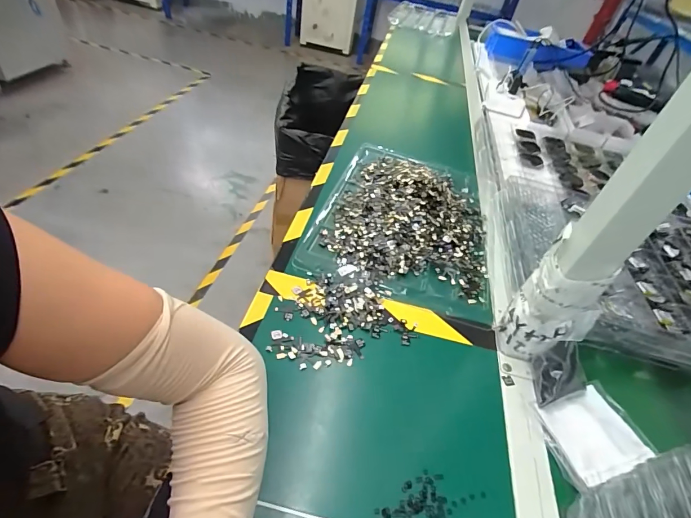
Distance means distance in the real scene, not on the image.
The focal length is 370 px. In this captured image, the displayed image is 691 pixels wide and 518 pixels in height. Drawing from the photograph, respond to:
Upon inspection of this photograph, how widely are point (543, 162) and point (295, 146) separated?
63.7 centimetres

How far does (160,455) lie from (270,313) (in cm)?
22.9

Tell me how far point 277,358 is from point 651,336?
46.1cm

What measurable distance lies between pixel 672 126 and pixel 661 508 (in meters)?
0.269

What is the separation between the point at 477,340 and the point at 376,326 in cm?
12.6

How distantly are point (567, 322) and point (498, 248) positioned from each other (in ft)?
0.717

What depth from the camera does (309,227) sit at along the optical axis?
561 mm

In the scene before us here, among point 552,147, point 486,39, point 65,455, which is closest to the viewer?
point 65,455

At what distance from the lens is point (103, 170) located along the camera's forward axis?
1877 millimetres

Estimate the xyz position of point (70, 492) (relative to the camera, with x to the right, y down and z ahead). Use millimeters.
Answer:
(-272, 231, 368)

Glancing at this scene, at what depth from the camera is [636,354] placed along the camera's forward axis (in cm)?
48.5

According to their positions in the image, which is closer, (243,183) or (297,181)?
(297,181)

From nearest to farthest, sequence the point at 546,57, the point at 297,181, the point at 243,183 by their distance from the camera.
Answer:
the point at 297,181, the point at 546,57, the point at 243,183

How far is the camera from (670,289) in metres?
0.532

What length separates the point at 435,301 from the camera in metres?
0.489

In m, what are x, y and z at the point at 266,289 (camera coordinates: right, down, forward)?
(-0.099, 0.038, 0.465)

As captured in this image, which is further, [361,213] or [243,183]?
[243,183]

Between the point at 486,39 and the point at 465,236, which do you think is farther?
the point at 486,39

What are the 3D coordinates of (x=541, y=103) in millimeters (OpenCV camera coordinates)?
(547, -432, 1037)

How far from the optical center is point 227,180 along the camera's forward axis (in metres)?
1.970

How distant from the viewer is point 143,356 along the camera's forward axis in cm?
25.1

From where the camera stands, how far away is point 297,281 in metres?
0.482

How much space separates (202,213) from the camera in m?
1.779
